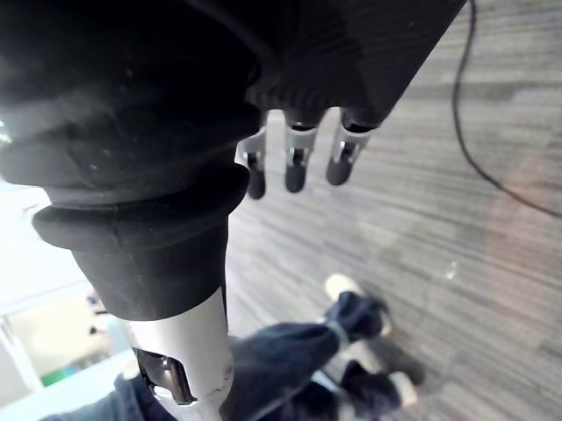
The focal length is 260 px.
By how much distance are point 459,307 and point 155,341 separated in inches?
30.05

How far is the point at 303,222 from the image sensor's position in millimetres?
999

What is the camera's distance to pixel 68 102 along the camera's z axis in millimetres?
40

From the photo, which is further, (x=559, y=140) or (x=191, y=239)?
(x=559, y=140)

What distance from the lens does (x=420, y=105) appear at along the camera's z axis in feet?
1.933

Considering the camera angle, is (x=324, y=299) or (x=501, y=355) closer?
(x=501, y=355)

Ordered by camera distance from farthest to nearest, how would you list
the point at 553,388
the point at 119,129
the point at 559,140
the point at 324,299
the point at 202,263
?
the point at 324,299, the point at 553,388, the point at 559,140, the point at 202,263, the point at 119,129

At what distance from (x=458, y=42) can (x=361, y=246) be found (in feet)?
1.757

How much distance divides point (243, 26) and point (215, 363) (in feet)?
0.295

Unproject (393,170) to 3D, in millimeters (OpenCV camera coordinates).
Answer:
(305, -130, 677)

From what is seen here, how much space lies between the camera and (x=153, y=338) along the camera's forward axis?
7.1 cm

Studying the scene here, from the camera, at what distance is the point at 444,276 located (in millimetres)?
650

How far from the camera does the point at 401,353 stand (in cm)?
80.7

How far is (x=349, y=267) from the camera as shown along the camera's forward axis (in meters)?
0.879

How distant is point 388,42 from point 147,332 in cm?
9.5

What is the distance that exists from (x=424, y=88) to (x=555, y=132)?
0.244m

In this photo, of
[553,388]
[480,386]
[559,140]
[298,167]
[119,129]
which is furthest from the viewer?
[480,386]

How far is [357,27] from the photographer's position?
2.29 inches

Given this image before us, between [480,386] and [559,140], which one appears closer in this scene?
[559,140]

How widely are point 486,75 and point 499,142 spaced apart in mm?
125

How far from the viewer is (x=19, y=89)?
3.8 centimetres

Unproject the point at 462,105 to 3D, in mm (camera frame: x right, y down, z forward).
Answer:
(375, -232, 528)

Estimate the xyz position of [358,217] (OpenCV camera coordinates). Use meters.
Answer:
(0.254, -0.011, 0.800)
